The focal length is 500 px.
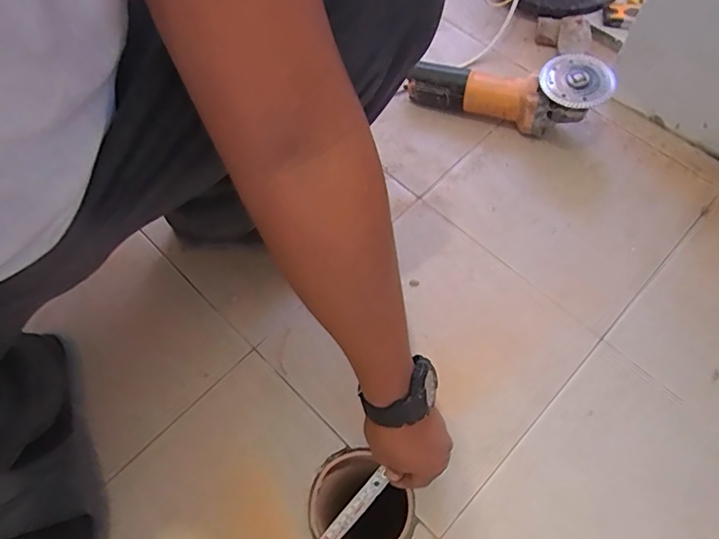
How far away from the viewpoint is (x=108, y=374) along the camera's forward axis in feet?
2.018

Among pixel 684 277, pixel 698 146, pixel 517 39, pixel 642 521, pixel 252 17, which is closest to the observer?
pixel 252 17

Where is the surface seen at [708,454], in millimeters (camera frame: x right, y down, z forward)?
(381, 201, 519)

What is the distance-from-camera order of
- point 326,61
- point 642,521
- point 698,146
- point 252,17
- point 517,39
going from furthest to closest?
point 517,39
point 698,146
point 642,521
point 326,61
point 252,17

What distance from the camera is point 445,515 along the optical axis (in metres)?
0.514

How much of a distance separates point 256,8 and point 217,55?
31 millimetres

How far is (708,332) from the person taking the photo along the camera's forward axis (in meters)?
0.566

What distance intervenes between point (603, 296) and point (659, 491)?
223 millimetres

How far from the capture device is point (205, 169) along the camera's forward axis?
1.416ft

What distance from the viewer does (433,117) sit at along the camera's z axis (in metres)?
0.732

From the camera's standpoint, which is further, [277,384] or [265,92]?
[277,384]

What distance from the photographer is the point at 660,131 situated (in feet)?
2.285

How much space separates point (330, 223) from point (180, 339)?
1.273 ft

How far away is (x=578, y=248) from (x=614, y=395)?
0.632 ft

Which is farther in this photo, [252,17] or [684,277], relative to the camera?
[684,277]

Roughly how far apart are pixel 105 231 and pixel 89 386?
30.4cm

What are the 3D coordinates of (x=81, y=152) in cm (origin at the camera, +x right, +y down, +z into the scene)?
(-16.3, -6.9, 30.5)

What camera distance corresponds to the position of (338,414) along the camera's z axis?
566 millimetres

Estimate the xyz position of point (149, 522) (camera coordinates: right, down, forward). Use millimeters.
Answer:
(-220, 266, 539)

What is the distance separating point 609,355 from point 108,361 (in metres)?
0.602

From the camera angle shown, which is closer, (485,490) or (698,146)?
(485,490)

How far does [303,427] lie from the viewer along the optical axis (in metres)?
0.570

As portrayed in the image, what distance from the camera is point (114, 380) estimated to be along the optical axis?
611 mm
